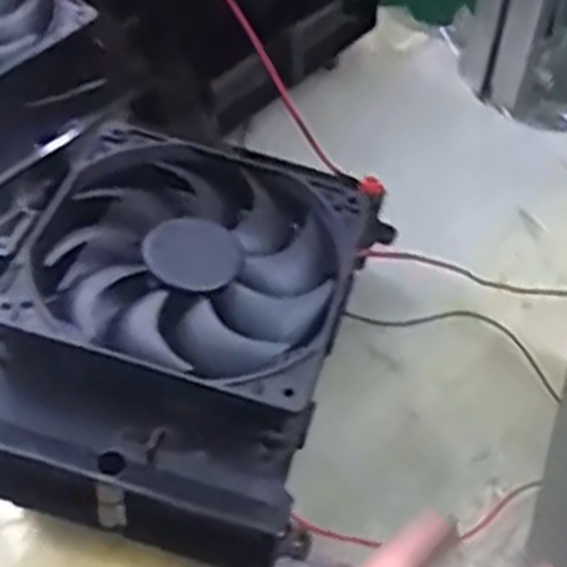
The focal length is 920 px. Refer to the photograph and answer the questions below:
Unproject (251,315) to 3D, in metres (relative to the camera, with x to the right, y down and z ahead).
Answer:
(-0.012, 0.012, 0.352)

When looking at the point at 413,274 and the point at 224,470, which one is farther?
the point at 413,274

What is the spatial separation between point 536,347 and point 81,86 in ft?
0.836

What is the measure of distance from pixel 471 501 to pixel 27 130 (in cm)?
26.3

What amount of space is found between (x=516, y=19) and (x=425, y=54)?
0.253 feet

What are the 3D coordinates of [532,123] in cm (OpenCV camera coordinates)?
(14.7, -9.4, 54.9)

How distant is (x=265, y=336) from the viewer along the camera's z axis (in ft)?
1.134

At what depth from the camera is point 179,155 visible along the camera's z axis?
15.69 inches

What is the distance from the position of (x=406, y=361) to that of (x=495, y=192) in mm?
141

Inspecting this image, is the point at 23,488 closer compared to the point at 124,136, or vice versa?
the point at 23,488

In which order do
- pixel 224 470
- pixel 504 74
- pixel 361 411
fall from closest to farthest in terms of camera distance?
pixel 224 470
pixel 361 411
pixel 504 74

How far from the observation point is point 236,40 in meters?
0.497

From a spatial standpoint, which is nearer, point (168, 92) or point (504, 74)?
point (168, 92)

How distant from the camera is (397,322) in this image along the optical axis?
0.449 meters

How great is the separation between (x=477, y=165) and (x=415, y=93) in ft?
0.222

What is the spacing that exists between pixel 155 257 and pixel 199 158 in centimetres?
6.1

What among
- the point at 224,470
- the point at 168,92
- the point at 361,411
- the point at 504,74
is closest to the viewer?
the point at 224,470

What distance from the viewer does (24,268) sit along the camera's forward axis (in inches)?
13.74

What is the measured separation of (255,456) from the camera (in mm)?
333

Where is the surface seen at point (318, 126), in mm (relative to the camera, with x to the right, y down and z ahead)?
(22, -101, 601)

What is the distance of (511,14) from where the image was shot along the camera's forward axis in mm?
524

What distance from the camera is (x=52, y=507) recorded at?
0.344m

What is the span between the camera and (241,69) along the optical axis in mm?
506
